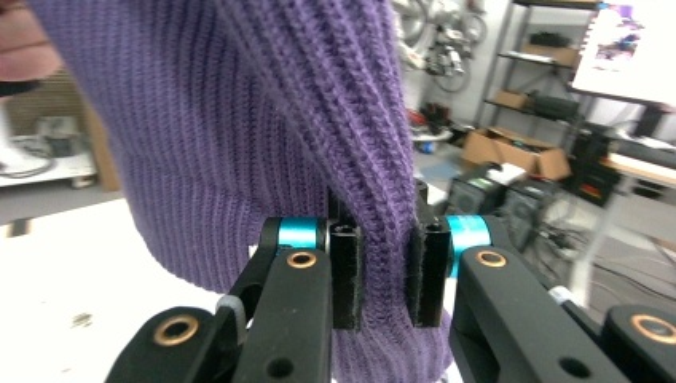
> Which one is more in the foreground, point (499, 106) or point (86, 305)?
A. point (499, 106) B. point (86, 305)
B
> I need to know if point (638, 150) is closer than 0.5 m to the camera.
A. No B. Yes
A
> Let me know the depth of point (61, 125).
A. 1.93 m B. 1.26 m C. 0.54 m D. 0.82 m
A
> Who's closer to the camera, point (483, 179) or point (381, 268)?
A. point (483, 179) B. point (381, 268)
B
